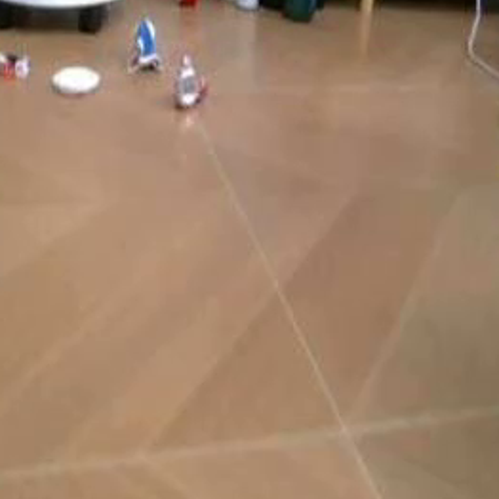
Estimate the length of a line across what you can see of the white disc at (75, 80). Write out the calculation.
Physical size: about 9.3 cm
Endpoints: (52, 80), (99, 80)
Size in pixels = 99 - 52 = 47 px
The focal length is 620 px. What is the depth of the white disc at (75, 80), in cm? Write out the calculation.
Distance = focal length * physical size / size in pixels = 620 * 9.3 / 47 = 122.7 cm
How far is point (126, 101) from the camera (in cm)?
118.2
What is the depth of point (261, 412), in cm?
59.7
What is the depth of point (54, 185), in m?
0.917
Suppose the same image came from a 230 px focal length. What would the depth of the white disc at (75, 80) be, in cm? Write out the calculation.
Distance = focal length * physical size / size in pixels = 230 * 9.3 / 47 = 45.5 cm
